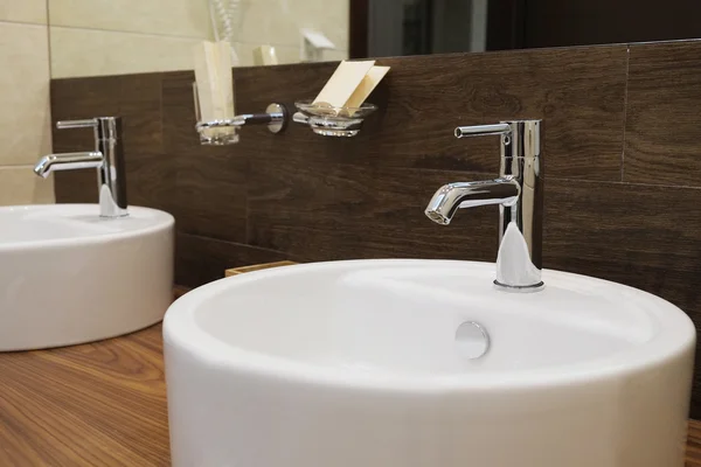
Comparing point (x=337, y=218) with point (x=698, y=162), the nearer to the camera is point (x=698, y=162).
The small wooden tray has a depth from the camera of 184 cm.
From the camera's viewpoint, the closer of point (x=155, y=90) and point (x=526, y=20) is point (x=526, y=20).
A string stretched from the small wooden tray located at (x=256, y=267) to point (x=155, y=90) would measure 48 cm.
